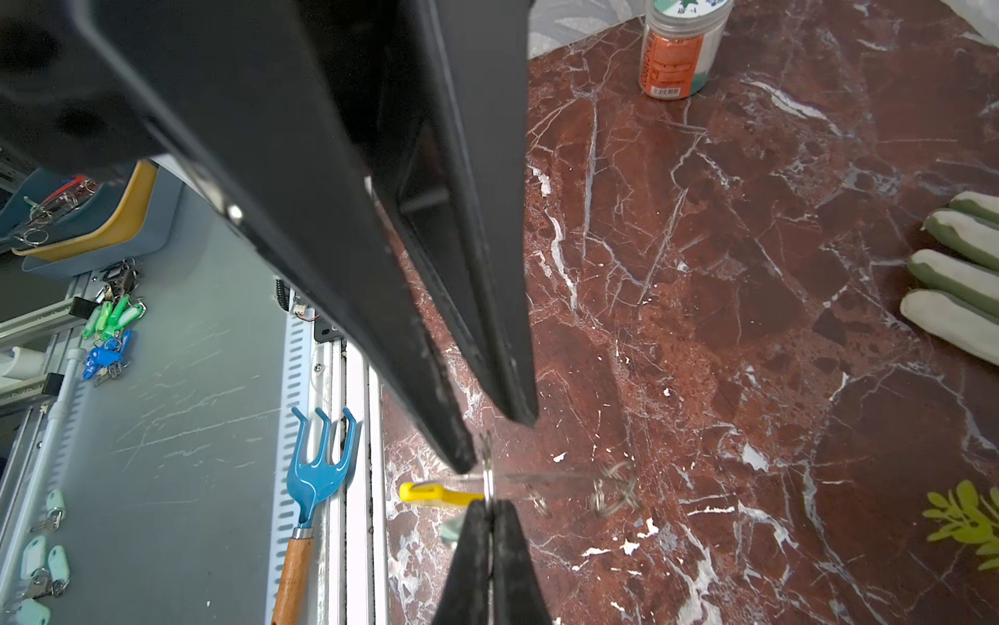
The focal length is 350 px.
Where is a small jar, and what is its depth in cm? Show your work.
Pixel: (684, 24)
Endpoints: (643, 44), (716, 51)
Apparent span = sqrt((716 - 643)^2 + (51 - 44)^2) = 73 px
Actual span: about 7.9 cm
Distance from the camera = focal length * actual span / apparent span = 350 * 7.9 / 73 = 37.9 cm
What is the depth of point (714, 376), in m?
0.32
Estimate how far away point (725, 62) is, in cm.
43.6
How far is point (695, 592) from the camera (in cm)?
27.1
